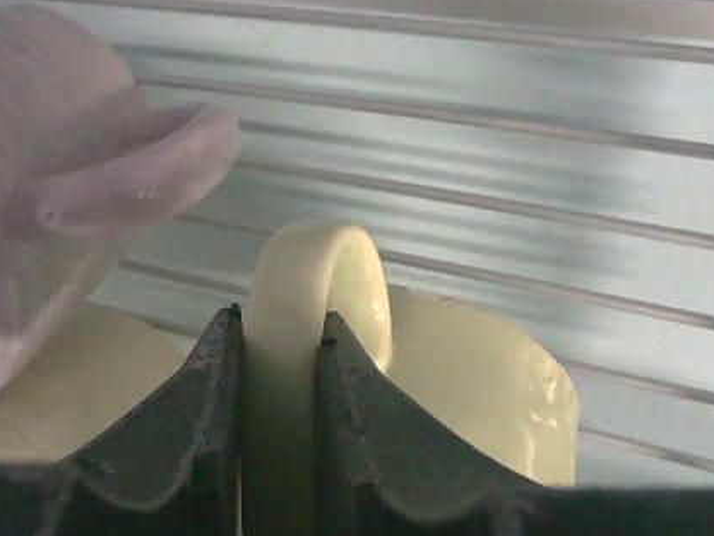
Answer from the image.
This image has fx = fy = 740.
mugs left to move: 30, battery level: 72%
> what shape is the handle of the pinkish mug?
it's a curved loop.
> When you look at this photo, can you tell me which of the two, point <19, 268> or point <40, 403>, is positioned farther away from the camera that took it?
point <40, 403>
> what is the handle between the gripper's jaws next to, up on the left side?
it's next to a pinkish mug.
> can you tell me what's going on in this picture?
a dark gripper has its jaws around the handle of a pale yellow mug, with a pinkish mug to the left and a ridged, light-coloured surface behind them.
> If I'm looking through this camera, how far away is point <38, 194>? Report lengths in metres.
0.161 m
> In terms of distance to the camera, which is greater: the spot seen at <490, 384> or point <711, 444>?
point <711, 444>
> Please compute the straight-line distance between point <670, 398> and the spot seen at <490, 384>. Report lengths in metres.
0.130 m
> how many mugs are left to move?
there are 30 mugs left to move.
